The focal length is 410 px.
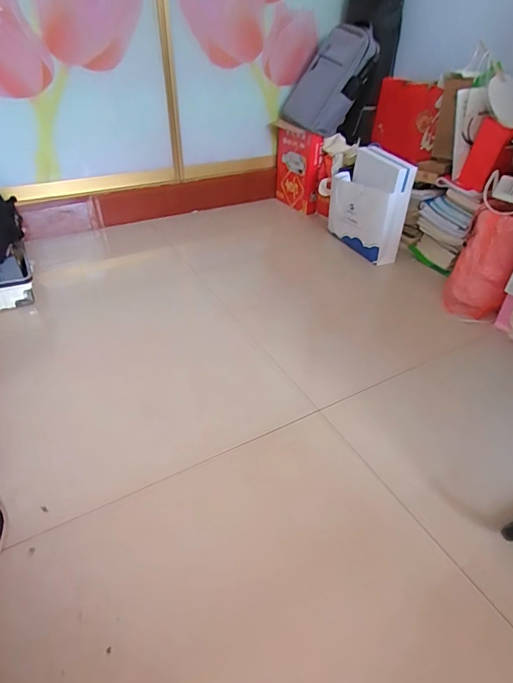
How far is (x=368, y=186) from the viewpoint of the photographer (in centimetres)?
139.6

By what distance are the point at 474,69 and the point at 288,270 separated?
0.937m

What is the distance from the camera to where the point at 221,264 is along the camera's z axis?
1.772 m

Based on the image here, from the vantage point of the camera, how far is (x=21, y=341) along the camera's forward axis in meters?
1.218

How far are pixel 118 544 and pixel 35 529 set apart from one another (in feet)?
0.517

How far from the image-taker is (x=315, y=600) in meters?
0.668

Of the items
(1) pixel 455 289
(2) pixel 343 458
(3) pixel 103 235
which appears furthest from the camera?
(3) pixel 103 235

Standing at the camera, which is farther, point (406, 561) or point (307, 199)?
point (307, 199)

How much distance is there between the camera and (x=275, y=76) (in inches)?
67.29

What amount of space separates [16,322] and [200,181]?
846 millimetres

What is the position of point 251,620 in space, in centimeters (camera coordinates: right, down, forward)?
(-0.9, 44.5, 64.5)

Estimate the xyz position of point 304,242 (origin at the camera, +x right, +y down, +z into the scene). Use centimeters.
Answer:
(21.0, -43.7, 178.2)

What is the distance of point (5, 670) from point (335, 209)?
1.543 m

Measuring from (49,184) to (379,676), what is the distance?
1409 millimetres

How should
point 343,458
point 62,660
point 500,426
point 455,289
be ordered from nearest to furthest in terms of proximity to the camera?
1. point 62,660
2. point 343,458
3. point 500,426
4. point 455,289

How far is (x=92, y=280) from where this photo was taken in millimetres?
1595

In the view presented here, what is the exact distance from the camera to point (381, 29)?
5.264 feet

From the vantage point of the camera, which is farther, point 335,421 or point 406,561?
point 335,421

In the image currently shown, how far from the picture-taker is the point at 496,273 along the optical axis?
1.175 meters

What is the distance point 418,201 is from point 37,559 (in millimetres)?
1517

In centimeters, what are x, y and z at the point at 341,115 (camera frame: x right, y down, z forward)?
(33.9, -90.0, 161.7)

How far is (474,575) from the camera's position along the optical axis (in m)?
0.695

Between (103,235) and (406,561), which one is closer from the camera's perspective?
(406,561)
